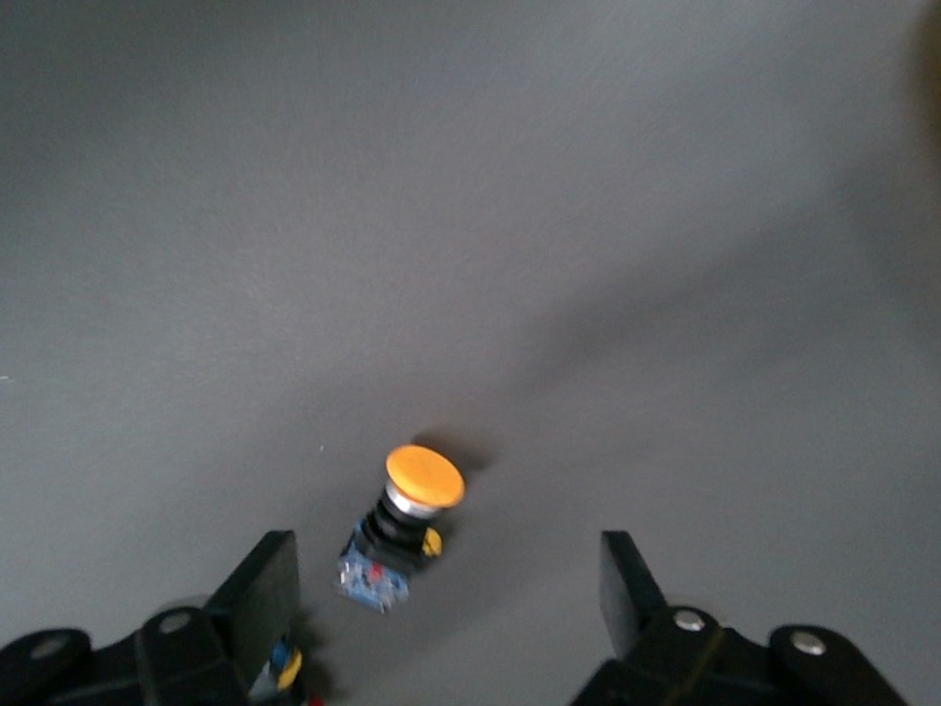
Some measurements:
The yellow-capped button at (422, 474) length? Approximately 4.0 cm.
